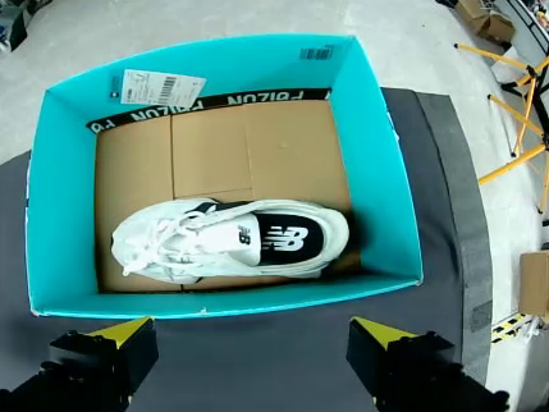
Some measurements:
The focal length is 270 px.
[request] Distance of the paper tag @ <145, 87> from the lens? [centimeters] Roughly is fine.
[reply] 31
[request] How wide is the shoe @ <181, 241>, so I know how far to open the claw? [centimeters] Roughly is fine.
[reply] 8
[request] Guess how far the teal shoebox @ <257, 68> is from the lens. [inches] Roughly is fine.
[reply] 12
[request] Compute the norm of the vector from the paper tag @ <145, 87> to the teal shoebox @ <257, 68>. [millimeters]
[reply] 151
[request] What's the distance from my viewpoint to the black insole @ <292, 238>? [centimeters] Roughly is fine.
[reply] 32
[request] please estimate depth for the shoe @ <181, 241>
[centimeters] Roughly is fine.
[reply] 29
